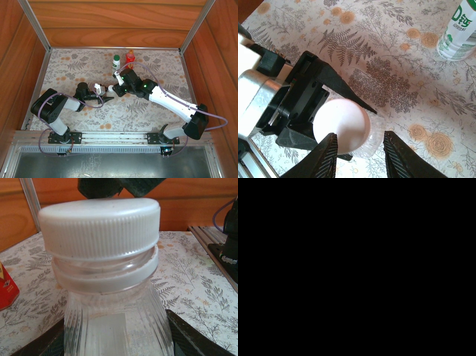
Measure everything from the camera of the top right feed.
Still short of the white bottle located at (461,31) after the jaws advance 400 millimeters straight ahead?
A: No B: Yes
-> A
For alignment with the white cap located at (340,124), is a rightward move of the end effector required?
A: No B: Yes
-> A
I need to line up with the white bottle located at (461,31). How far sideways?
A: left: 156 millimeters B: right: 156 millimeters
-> B
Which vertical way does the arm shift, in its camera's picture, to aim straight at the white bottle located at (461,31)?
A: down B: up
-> B
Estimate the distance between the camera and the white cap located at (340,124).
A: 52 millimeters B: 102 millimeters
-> B
